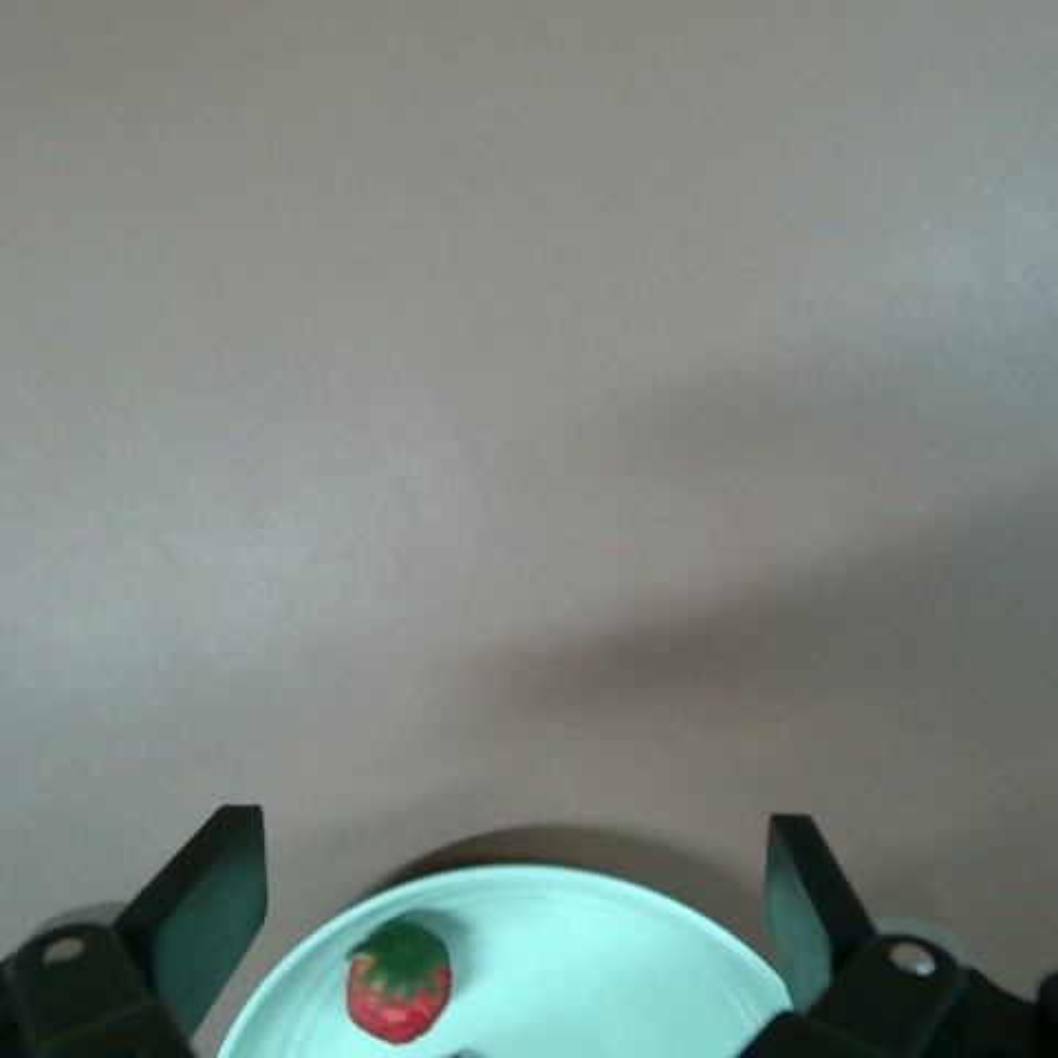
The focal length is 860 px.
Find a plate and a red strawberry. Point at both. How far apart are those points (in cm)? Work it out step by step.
Plate: at (576, 964), depth ≈ 26.6 cm
Red strawberry: at (400, 970), depth ≈ 23.9 cm
Difference in the image plane ≈ 5.1 cm
Depth difference = 26.6 - 23.9 = 2.7 cm
Total distance = √(difference in the image plane² + depth difference²) = √(5.1² + 2.7²) = 5.8 cm
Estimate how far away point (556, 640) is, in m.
0.266
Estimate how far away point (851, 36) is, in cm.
25.2
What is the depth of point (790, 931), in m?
0.134
